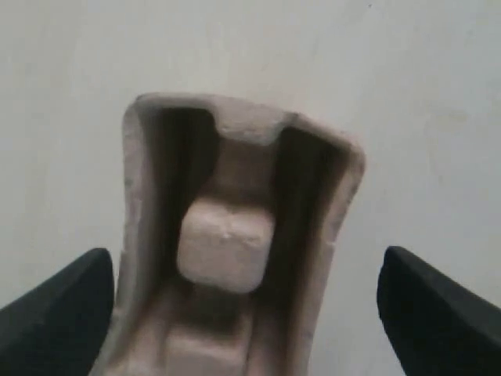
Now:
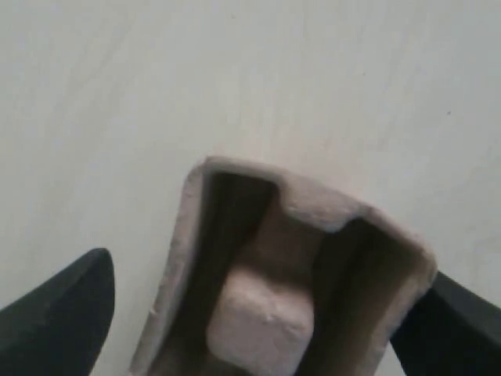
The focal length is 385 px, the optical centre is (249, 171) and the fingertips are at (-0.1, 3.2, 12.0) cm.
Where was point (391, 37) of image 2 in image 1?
out of view
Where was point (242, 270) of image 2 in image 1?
[202, 199]
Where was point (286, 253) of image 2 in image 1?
[243, 177]
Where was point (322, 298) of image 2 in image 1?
[295, 214]
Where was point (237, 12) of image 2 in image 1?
out of view
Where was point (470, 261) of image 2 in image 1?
[426, 144]
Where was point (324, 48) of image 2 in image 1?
out of view
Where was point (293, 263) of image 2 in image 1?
[250, 184]
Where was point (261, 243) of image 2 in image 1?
[219, 173]
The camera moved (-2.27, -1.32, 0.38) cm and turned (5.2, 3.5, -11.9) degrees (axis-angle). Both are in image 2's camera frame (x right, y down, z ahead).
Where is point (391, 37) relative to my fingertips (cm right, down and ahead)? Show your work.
Same point in image 1: out of view, so can't triangulate
Estimated depth ≈ 13.1 cm
Right of the camera = (x − centre x) × depth / focal length = (391 − 249) × 13.1 / 385 = 4.8 cm
Down from the camera = (y − centre y) × depth / focal length = (37 − 171) × 13.1 / 385 = -4.6 cm
Offset = (right, down, depth) − fingertips = (4.8, -4.6, 13.1) − (-0.1, 3.2, 12.0) = (4.9, -7.8, 1.1) cm
If I closed now, would that point be between the fingertips? no
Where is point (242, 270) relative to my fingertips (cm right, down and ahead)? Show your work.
Same point in image 1: (202, 199)
Lens distortion: small
With the camera's turn undone = (202, 199) rotated by (-5.2, -3.5, 11.9) degrees = (169, 222)
Disparity in x = 169 − 242 = -73 px
Pixels from centre = 169 − 249 = -80 px
Depth = (focal length × move right − pixels from centre × move ahead) / disparity = (385 × (-2.27) − (-80) × 0.38) / (-73) = (-873.95 − (-30.4)) / (-73) = -843.55 / (-73) = 11.6 cm
Right of the camera = (x − centre x) × depth / focal length = (242 − 249) × 11.6 / 385 = -0.2 cm
Down from the camera = (y − centre y) × depth / focal length = (270 − 171) × 11.6 / 385 = 3.0 cm
Offset = (right, down, depth) − fingertips = (-0.2, 3.0, 11.6) − (-0.1, 3.2, 12.0) = (-0.1, -0.2, -0.4) cm
If I closed now, would that point be between the fingertips? yes
